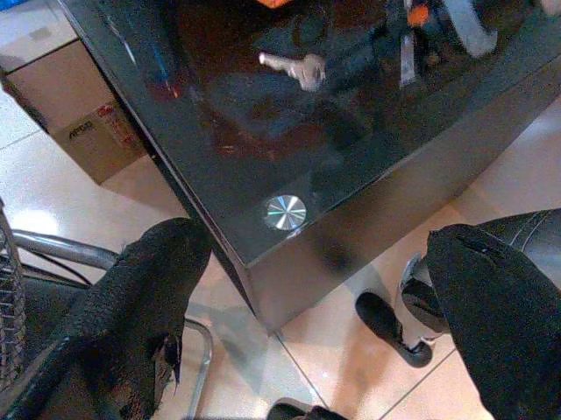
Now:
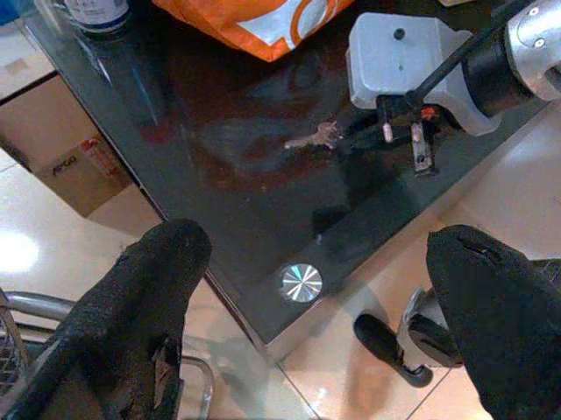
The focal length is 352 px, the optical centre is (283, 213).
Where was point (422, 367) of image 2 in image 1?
[420, 344]
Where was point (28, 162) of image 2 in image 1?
[46, 124]
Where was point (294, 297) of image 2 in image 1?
[278, 226]
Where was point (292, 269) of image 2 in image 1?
[277, 200]
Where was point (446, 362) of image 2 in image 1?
[438, 328]
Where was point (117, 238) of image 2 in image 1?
[128, 207]
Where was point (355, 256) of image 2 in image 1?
[343, 192]
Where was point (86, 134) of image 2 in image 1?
[103, 100]
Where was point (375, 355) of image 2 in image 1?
[374, 333]
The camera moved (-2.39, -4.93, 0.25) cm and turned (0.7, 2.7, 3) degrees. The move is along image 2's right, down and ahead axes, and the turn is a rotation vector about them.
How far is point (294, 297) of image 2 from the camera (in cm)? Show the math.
Match in image 1: (278, 226)
Lens distortion: small
With the camera's turn undone = (278, 226) rotated by (-0.7, -2.7, -3) degrees = (262, 231)
Disparity in y = 231 − 297 = -66 px
Pixels from centre = 231 − 213 = 18 px
Depth = (focal length × move down − pixels from centre × move ahead) ÷ disparity = (352 × (-4.93) − 18 × 0.25) ÷ (-66) = (-1735.36 − 4.5) ÷ (-66) = -1739.86 ÷ (-66) = 26.4 cm
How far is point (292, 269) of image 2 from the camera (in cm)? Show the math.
Match in image 1: (277, 200)
Lens distortion: small
With the camera's turn undone = (277, 200) rotated by (-0.7, -2.7, -3) degrees = (260, 205)
Disparity in y = 205 − 269 = -64 px
Pixels from centre = 205 − 213 = -8 px
Depth = (focal length × move down − pixels from centre × move ahead) ÷ disparity = (352 × (-4.93) − (-8) × 0.25) ÷ (-64) = (-1735.36 − (-2)) ÷ (-64) = -1733.36 ÷ (-64) = 27.1 cm
